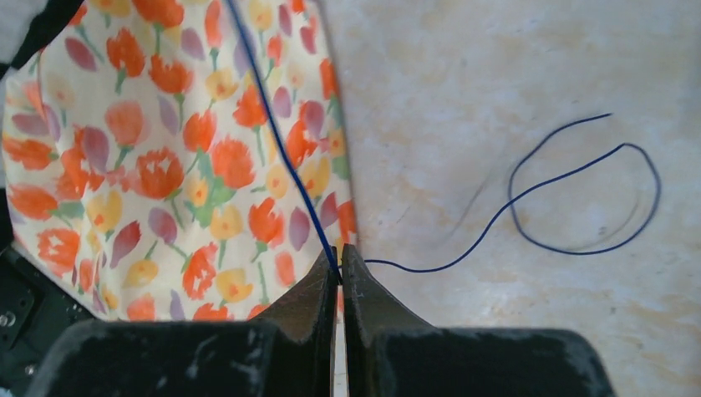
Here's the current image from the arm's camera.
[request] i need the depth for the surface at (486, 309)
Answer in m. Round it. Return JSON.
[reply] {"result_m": 0.27}
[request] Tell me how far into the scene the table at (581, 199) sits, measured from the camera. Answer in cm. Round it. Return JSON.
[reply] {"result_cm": 26}
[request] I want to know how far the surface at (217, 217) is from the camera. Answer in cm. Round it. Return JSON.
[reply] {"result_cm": 29}
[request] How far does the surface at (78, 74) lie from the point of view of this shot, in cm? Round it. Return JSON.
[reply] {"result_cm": 25}
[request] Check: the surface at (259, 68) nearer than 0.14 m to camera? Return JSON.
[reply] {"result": false}
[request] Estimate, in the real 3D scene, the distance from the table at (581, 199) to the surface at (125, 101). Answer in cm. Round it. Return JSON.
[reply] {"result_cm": 34}
